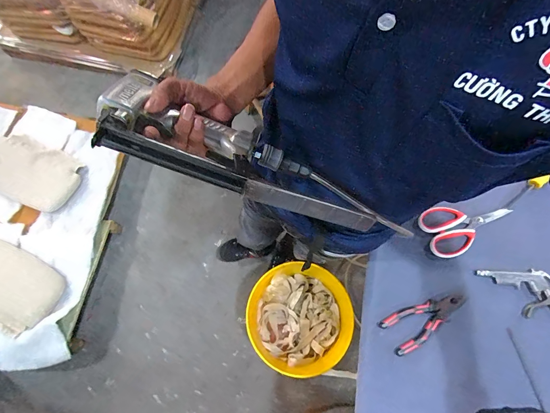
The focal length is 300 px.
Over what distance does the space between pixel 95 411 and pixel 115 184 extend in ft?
3.012

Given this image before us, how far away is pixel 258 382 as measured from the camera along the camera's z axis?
3.778 ft

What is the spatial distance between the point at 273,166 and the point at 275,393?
1.072 metres

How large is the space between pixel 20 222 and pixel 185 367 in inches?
36.20

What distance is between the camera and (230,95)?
39.1 centimetres

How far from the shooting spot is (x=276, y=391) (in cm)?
113.7

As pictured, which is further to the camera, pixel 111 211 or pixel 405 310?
pixel 111 211

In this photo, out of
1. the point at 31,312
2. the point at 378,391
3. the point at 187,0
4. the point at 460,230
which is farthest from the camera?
the point at 187,0

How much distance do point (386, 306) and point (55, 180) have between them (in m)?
1.443

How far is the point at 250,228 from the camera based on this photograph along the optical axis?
782 mm

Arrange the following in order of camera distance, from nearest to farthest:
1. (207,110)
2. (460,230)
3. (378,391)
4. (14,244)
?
(207,110) → (378,391) → (460,230) → (14,244)

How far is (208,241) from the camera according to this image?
52.98 inches

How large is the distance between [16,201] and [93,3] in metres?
0.840

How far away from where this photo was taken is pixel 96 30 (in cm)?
130.4

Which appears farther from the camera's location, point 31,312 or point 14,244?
point 14,244

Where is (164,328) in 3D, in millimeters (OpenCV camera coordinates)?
(-440, 488, 1197)

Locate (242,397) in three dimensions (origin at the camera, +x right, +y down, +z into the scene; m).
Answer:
(-0.123, 0.728, 1.141)

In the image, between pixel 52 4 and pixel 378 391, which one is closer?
pixel 378 391

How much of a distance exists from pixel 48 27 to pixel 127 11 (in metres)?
0.639

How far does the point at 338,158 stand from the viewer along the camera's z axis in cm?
36.4

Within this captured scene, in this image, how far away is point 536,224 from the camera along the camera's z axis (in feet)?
1.969

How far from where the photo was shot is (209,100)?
0.380 m

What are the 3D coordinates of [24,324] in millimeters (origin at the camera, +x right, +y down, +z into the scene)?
(-896, 420, 1073)
